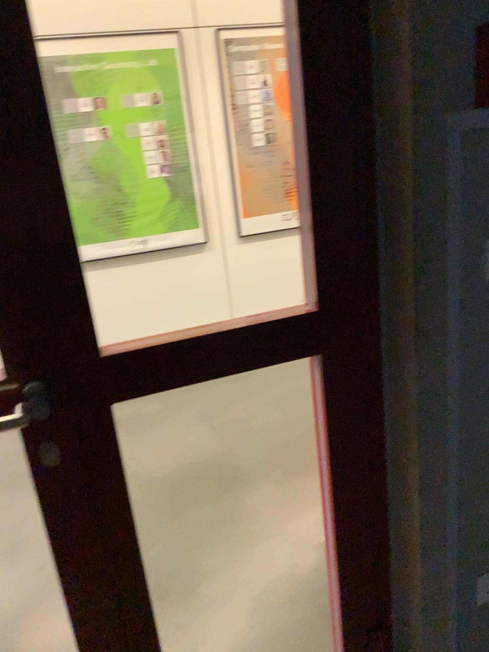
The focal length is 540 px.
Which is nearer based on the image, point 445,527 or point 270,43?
point 445,527

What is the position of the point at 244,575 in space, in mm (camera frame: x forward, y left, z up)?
(1894, -4, -899)

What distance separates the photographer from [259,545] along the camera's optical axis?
2.04m

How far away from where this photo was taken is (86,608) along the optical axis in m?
1.02

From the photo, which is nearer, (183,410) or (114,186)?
(183,410)

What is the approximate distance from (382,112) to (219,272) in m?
2.87

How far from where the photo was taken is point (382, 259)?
3.35ft

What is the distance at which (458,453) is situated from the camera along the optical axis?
1.14m

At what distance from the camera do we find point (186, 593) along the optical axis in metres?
1.84

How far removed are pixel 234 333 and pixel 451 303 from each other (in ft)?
1.36

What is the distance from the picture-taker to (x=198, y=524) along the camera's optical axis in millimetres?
2189

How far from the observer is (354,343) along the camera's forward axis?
42.2 inches

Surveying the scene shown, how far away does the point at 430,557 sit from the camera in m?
1.20

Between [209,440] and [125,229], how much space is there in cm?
149

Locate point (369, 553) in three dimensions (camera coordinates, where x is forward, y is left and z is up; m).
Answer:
(1.22, -0.28, -0.53)

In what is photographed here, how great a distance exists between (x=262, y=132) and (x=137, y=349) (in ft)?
9.81

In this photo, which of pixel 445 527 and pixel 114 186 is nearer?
pixel 445 527

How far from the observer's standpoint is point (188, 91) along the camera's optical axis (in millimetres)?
3420

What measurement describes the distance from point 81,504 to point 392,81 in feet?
3.01

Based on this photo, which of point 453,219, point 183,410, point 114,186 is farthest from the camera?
point 114,186

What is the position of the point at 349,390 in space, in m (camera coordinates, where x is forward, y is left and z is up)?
(1.10, -0.21, -0.14)

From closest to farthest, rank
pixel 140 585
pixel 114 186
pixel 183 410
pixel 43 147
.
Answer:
pixel 43 147 < pixel 140 585 < pixel 183 410 < pixel 114 186

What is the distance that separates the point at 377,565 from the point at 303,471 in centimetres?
131
